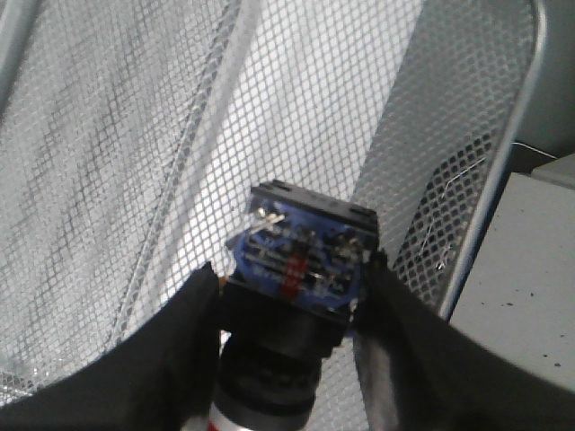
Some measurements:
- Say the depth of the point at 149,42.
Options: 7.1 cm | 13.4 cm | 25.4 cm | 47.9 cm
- 25.4 cm
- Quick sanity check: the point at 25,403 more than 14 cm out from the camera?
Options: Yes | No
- No
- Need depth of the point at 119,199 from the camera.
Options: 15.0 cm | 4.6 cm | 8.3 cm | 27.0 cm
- 27.0 cm
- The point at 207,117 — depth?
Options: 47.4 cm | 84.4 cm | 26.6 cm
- 26.6 cm
